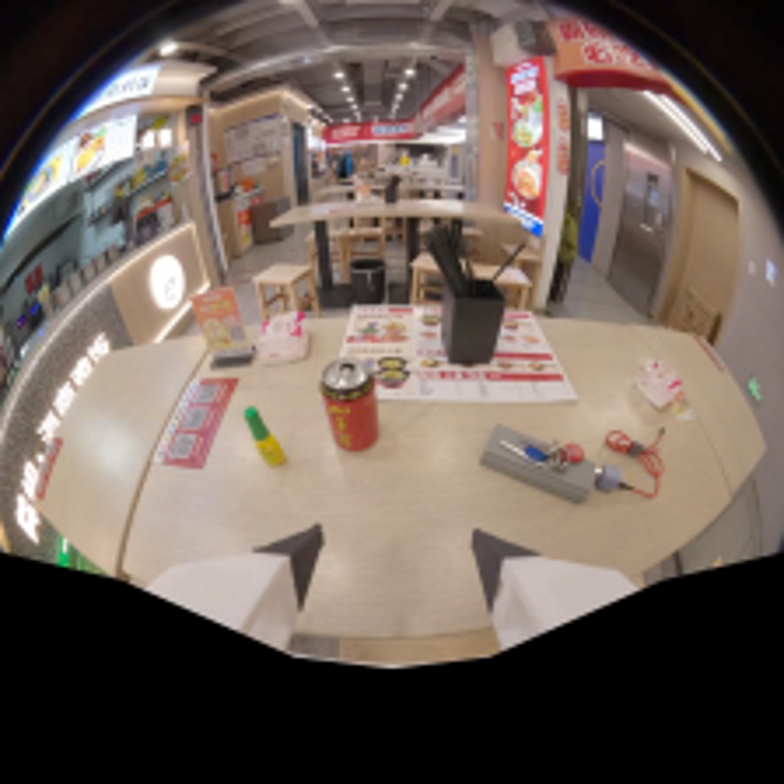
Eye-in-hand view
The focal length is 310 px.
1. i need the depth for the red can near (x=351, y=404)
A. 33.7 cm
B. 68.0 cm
A
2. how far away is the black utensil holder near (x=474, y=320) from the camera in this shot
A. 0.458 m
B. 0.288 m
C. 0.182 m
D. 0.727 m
A
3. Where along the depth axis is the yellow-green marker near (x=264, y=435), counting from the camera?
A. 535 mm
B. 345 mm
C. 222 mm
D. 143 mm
B
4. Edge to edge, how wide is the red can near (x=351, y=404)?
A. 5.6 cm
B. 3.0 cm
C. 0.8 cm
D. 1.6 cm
A
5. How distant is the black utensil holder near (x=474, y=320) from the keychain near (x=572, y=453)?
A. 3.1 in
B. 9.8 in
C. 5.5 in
B
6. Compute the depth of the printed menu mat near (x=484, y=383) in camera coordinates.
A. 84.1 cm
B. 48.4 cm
B
